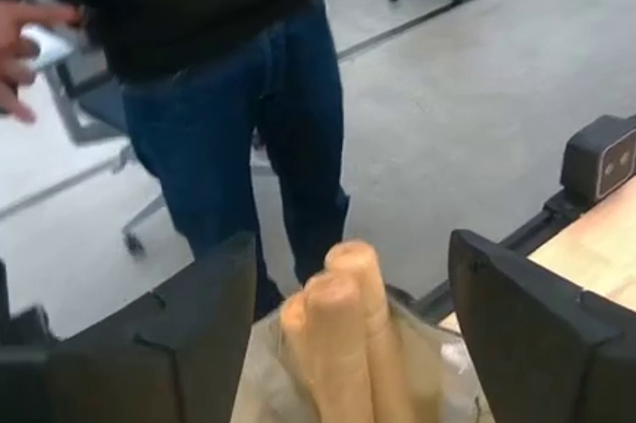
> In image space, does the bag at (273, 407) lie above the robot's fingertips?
No.
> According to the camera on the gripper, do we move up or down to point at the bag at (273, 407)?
In image space, the end effector points at the bag at (273, 407) after moving down.
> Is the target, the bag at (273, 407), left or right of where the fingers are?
To line up with the bag at (273, 407), the gripper must shift left.
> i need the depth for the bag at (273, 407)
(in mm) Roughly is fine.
In this image, the depth of the bag at (273, 407) is roughly 153 millimetres.
